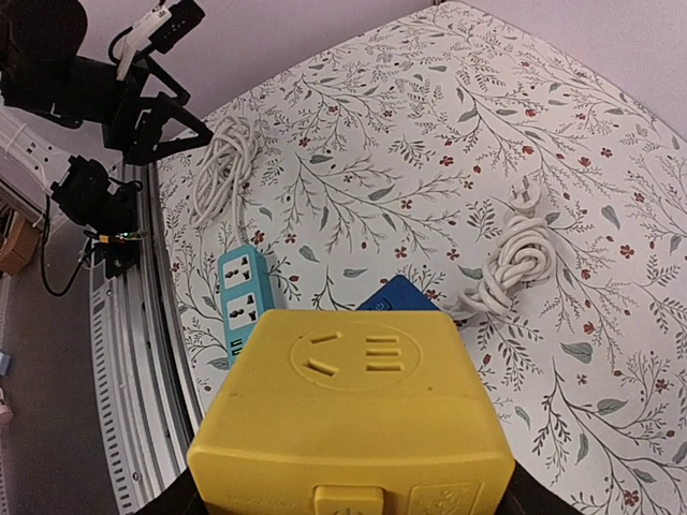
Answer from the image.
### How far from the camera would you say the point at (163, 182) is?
568 mm

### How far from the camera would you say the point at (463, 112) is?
459 mm

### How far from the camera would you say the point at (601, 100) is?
407 mm

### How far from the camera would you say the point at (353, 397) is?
72 mm

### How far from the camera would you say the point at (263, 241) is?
439 mm

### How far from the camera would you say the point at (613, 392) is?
251 mm

